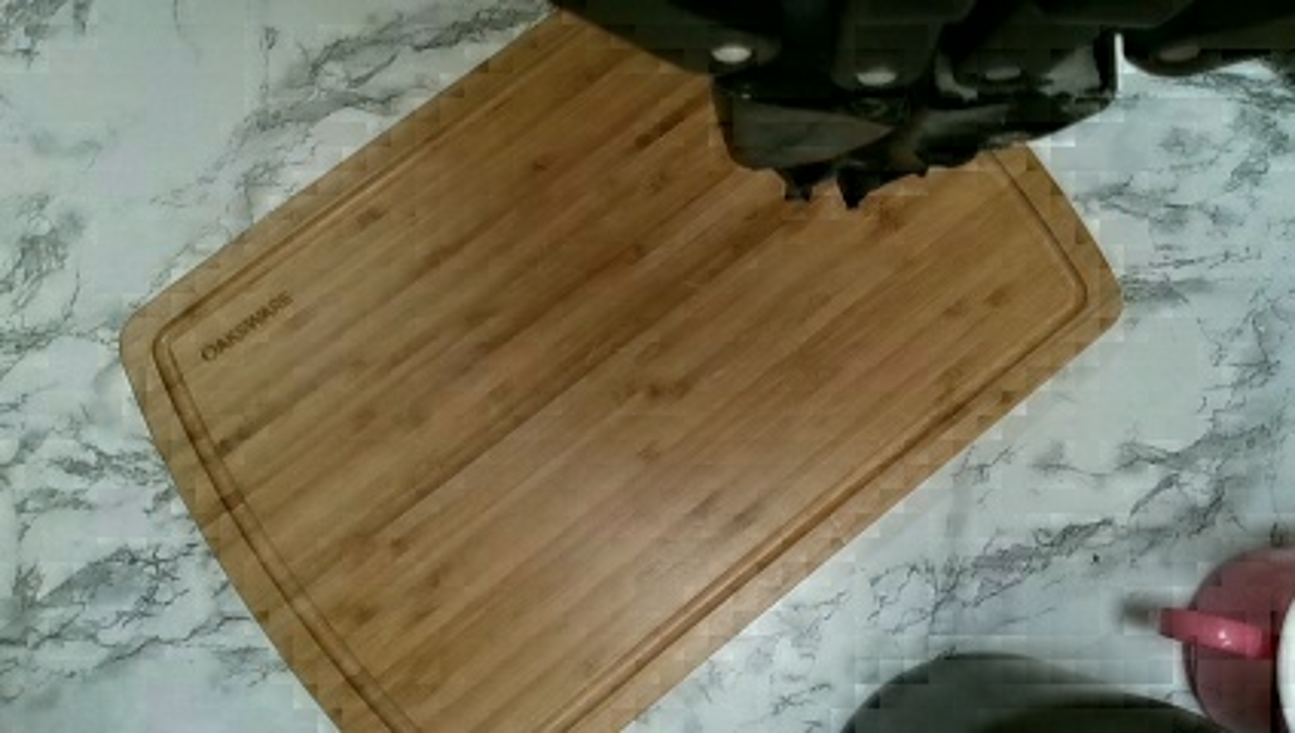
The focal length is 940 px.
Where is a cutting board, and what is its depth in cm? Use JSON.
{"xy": [612, 413], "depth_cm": 44.0}
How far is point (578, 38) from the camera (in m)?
0.48
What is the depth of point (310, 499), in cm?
43.6
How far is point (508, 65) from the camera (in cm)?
47.6
